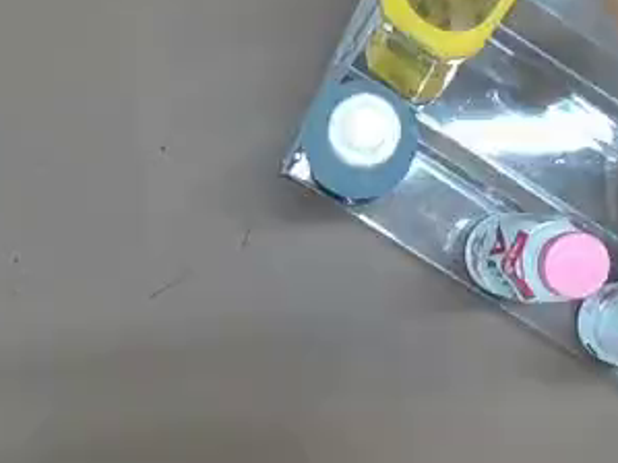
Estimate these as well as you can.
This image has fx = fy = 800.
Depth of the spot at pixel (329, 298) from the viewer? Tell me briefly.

From the lens, the spot at pixel (329, 298) is about 66.4 centimetres away.

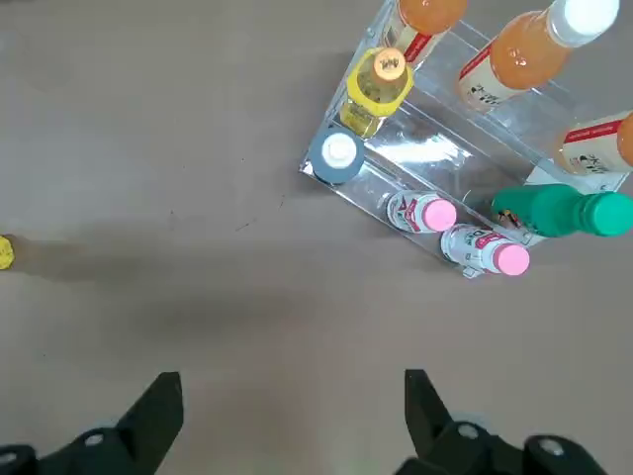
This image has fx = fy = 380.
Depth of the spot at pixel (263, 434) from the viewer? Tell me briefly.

From the lens, the spot at pixel (263, 434) is about 71.0 centimetres away.

